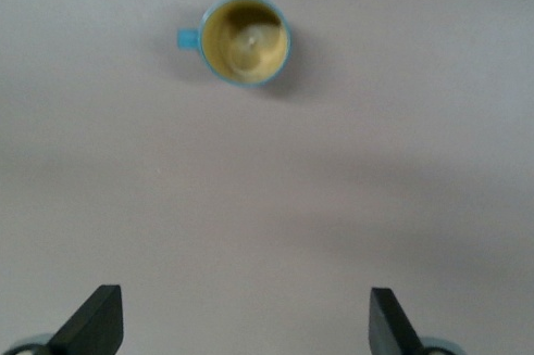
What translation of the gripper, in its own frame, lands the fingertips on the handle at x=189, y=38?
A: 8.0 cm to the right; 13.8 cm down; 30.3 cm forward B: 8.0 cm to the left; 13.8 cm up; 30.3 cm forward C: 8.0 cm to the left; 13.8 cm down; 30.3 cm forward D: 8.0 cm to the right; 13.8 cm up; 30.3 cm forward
B: 8.0 cm to the left; 13.8 cm up; 30.3 cm forward
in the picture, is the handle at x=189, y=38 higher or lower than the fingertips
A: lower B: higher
B: higher
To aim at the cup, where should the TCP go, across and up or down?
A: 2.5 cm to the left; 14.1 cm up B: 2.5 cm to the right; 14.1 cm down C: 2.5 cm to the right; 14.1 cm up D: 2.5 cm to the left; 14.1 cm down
A: 2.5 cm to the left; 14.1 cm up
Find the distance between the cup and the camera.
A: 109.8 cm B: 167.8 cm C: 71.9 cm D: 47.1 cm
D: 47.1 cm
